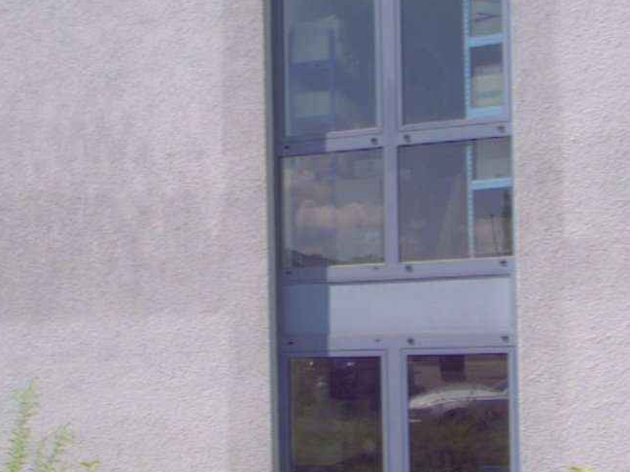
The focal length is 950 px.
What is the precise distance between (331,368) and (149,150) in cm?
256

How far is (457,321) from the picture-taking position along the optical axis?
7.03 metres

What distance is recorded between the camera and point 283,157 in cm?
761

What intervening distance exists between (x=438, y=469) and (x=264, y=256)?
5005 mm

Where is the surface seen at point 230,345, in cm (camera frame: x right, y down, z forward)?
(-65, 82, 747)

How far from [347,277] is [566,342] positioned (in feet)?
5.64

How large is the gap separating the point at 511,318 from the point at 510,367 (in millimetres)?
352

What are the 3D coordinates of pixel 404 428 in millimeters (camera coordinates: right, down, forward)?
(690, 1394, 7071)

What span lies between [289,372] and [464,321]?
1431 millimetres

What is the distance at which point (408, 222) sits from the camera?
26.7 ft

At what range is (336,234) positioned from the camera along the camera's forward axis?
26.0 feet

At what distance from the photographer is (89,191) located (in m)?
7.99

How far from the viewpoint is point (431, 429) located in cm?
1092

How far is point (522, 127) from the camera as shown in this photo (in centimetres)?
686

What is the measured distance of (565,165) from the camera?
22.1ft

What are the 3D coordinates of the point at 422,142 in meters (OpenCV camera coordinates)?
(0.81, -0.66, 7.25)

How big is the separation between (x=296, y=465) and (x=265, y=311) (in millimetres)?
1210

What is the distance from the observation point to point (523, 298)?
6.73 meters
